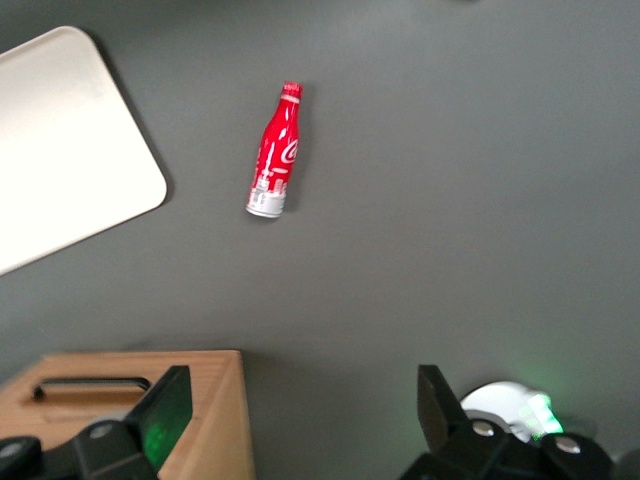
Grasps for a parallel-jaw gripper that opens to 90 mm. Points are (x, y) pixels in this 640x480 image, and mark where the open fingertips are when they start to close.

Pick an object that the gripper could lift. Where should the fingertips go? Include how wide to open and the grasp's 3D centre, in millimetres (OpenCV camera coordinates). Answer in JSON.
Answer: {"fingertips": [[254, 144], [302, 158]], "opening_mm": 71, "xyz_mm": [-65, -127, 550]}

